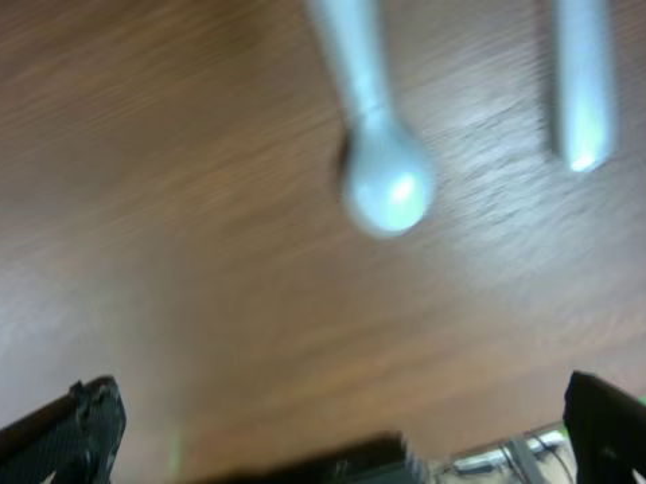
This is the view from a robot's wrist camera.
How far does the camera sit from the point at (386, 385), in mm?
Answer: Approximately 273 millimetres
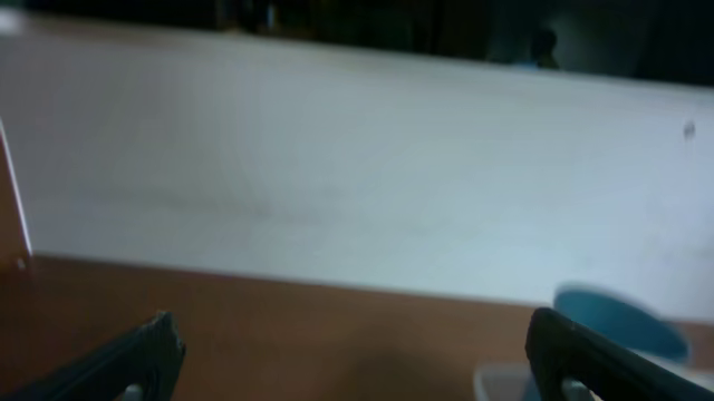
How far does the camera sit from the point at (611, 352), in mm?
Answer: Approximately 68 millimetres
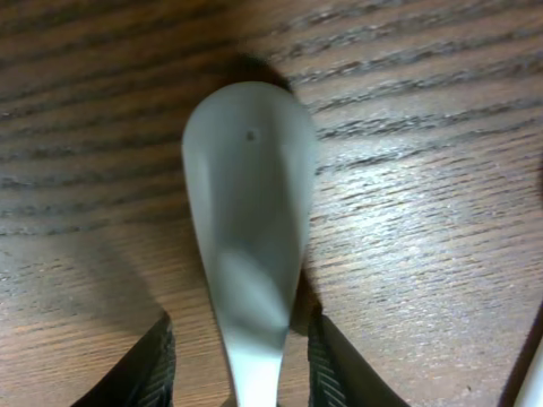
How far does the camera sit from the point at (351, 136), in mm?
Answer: Approximately 68 millimetres
